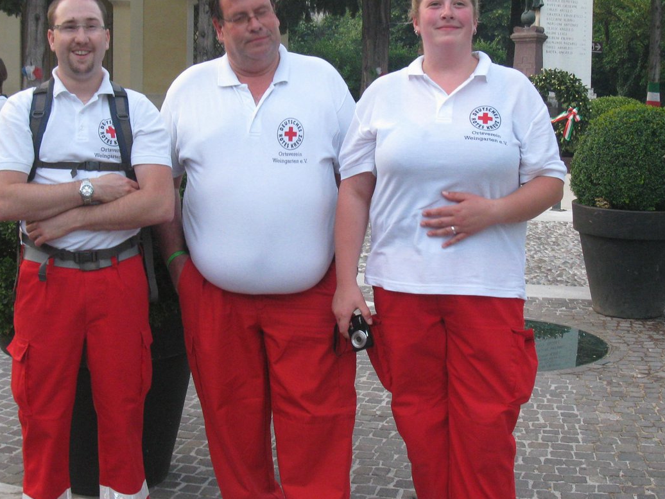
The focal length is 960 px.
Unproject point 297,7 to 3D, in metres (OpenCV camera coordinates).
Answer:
(-1.17, -8.15, 32.22)

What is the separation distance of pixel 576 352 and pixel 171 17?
2975cm

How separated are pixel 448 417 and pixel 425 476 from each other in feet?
0.70

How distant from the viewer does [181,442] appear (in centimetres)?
480

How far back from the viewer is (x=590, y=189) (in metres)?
7.15

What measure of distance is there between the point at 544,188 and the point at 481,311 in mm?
463

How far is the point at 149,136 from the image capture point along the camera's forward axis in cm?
337

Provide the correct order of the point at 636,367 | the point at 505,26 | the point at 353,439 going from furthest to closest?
the point at 505,26 > the point at 636,367 > the point at 353,439

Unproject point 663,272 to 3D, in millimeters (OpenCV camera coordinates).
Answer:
(2459, 172, 7071)

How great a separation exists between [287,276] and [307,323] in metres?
0.19

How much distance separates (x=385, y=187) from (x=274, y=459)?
1.89m

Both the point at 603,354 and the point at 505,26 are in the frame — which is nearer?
the point at 603,354

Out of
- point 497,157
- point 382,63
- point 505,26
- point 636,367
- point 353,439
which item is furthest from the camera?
point 505,26

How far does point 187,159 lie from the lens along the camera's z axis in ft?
11.2

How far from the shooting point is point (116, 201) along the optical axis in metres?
3.27

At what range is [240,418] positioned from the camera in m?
3.45

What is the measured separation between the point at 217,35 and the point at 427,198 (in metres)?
1.02

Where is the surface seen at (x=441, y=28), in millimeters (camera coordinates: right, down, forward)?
(358, -726, 3141)

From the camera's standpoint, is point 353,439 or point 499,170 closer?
point 499,170

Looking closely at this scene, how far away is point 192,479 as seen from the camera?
4340mm

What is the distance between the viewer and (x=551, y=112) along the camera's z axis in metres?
13.4

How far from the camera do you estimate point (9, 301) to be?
154 inches

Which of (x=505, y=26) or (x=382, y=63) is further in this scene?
(x=505, y=26)
